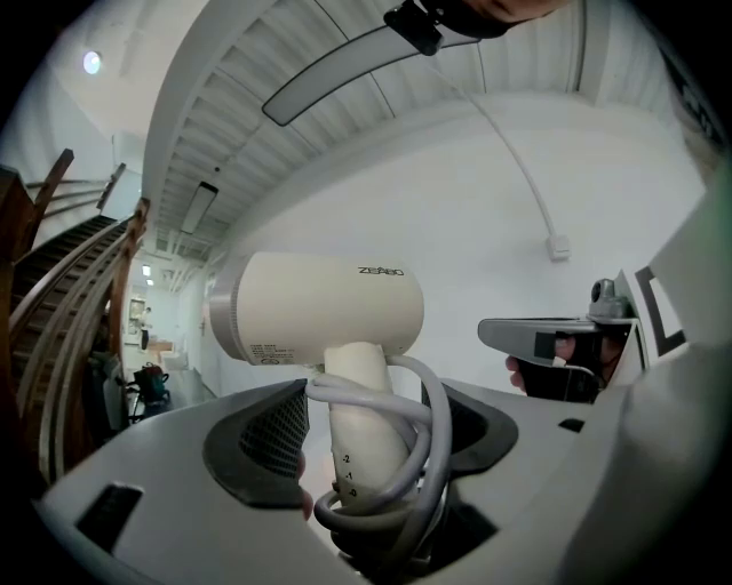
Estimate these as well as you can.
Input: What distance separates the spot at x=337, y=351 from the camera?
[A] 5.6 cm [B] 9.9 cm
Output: B
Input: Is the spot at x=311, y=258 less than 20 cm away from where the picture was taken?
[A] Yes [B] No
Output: A
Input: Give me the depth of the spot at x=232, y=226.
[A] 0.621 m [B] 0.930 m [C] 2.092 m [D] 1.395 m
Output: C
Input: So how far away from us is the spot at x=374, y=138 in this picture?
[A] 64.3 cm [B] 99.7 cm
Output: B
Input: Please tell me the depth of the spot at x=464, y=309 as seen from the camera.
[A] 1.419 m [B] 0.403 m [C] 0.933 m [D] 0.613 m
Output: D
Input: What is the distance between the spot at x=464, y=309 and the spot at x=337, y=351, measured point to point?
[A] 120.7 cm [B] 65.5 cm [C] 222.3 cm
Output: B
